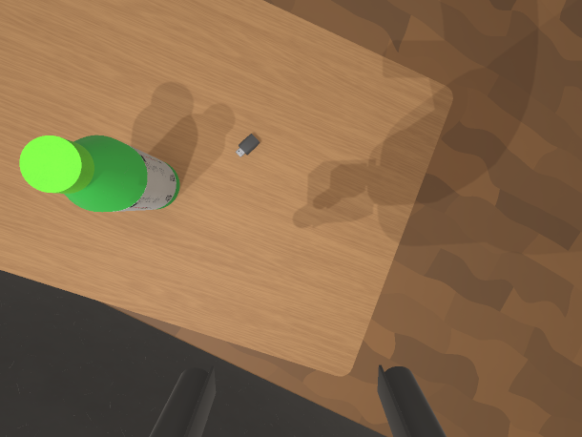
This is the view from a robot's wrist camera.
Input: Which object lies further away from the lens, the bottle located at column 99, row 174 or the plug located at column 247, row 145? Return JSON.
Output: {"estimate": "plug"}
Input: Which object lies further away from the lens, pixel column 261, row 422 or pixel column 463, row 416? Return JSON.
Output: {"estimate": "pixel column 261, row 422"}
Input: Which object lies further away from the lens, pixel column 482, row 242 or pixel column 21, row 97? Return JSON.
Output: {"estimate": "pixel column 482, row 242"}
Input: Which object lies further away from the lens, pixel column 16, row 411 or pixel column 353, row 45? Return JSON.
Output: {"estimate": "pixel column 16, row 411"}
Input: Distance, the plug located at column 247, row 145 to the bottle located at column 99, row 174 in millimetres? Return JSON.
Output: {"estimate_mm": 165}
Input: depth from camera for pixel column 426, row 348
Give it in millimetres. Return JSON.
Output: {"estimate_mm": 367}
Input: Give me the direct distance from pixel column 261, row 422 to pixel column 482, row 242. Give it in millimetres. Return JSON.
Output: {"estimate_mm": 676}
